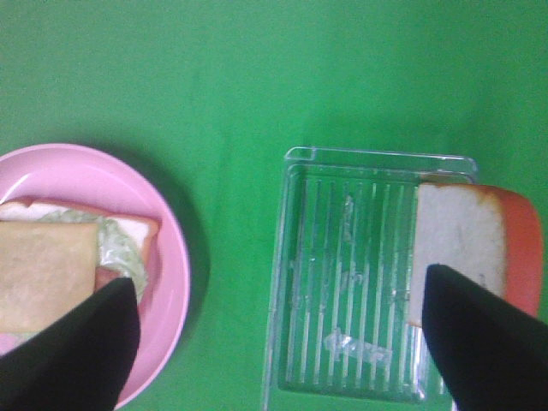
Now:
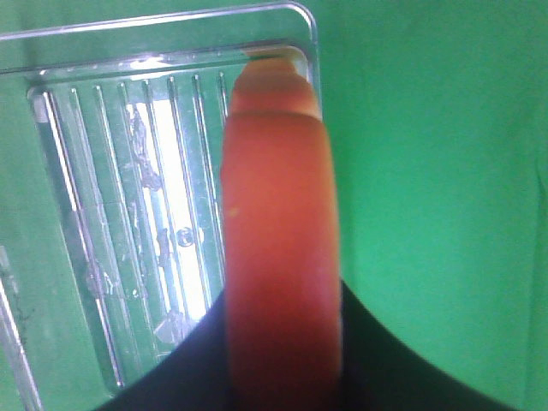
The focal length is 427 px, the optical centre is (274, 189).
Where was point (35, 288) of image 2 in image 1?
[255, 294]
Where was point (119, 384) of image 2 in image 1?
[286, 378]
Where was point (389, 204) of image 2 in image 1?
hidden
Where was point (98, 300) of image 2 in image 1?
[292, 311]
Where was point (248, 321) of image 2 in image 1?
moved
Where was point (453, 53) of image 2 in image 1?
[535, 200]
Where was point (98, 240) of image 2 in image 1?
[305, 269]
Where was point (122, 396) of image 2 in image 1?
on the gripper
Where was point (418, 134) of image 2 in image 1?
hidden
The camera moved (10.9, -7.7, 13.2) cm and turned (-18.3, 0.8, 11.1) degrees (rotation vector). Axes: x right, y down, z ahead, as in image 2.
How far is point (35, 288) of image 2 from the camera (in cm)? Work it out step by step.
Match in image 1: (255, 294)
Lens distortion: small
Corrected for the turn = (255, 294) rotated by (18.3, -0.8, -11.1) degrees = (257, 159)
Disparity in x = 257 − 35 = 222 px
Pixels from centre = 257 − 274 = -17 px
Depth = (focal length × move right − pixels from centre × move ahead) / disparity = (427 × 10.9 − (-17) × 13.2) / 222 = (4654.3 − (-224.4)) / 222 = 4878.7 / 222 = 22.0 cm
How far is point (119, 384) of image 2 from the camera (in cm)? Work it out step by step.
Match in image 1: (286, 378)
Lens distortion: small
Corrected for the turn = (286, 378) rotated by (18.3, -0.8, -11.1) degrees = (300, 227)
Disparity in x = 300 − 119 = 181 px
Pixels from centre = 300 − 274 = 26 px
Depth = (focal length × move right − pixels from centre × move ahead) / disparity = (427 × 10.9 − 26 × 13.2) / 181 = (4654.3 − 343.2) / 181 = 4311.1 / 181 = 23.8 cm
